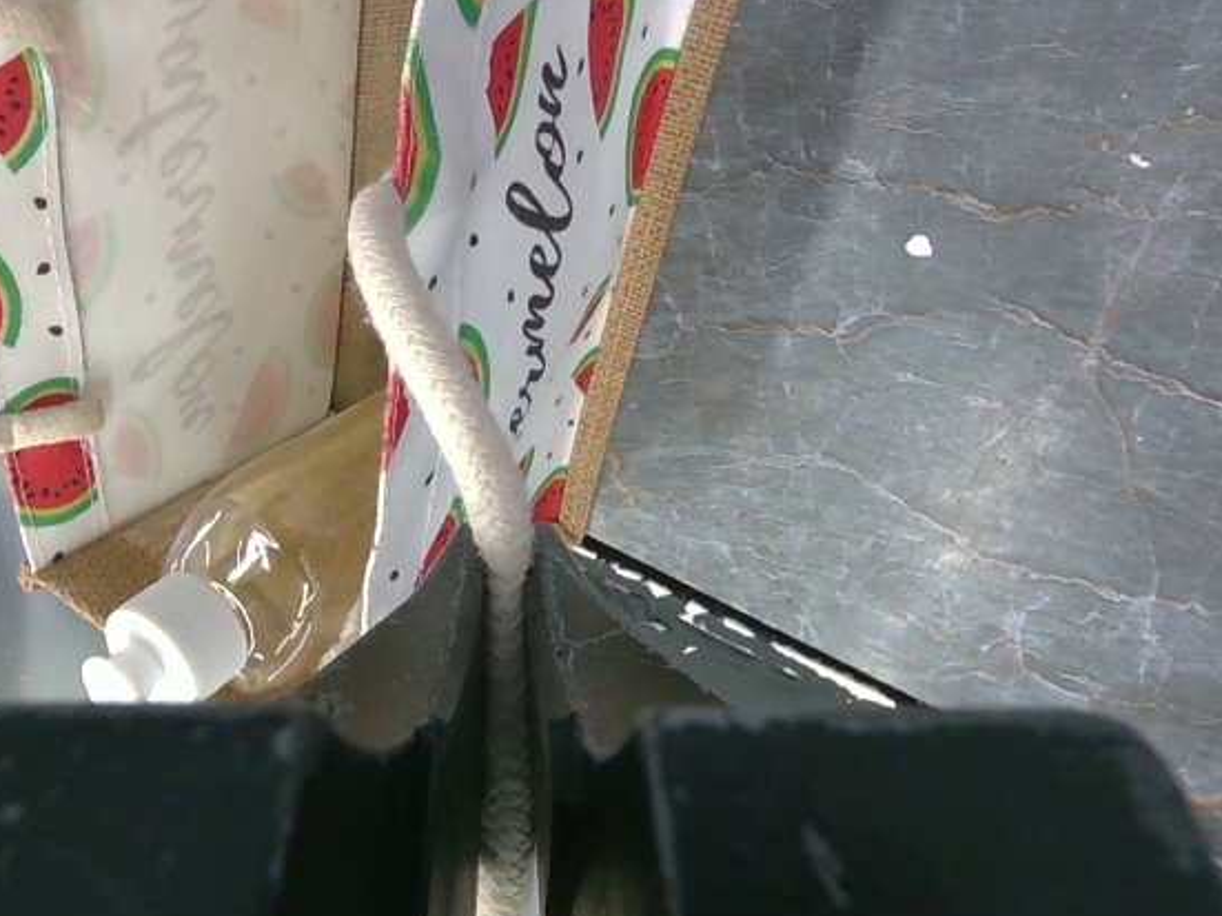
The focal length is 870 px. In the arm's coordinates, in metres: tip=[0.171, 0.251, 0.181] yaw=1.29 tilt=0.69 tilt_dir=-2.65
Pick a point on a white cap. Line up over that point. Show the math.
White cap: pixel (178, 642)
Going straight down, the gripper lands at: (766, 323)
Offset right in the image ≈ -0.088 m
Offset up in the image ≈ -0.049 m
Image right, in the arm's axes = (cos(yaw), sin(yaw)) = (cos(1.29), sin(1.29)) = (0.277, 0.961)
Image up, in the arm's axes = (-sin(yaw), cos(yaw)) = (-0.961, 0.277)
Move = offset right × image right + offset up × image up = -0.088 × (0.277, 0.961) + (-0.049) × (-0.961, 0.277) = (0.023, -0.098) m
Target = tip + move = (0.171, 0.251) + (0.023, -0.098) = (0.194, 0.153) m
Length of the move = √(0.023² + (-0.098)²) = 0.101 m
Lined up to begin with (within 0.02 m)? 0.101 ≥ 0.02, so no
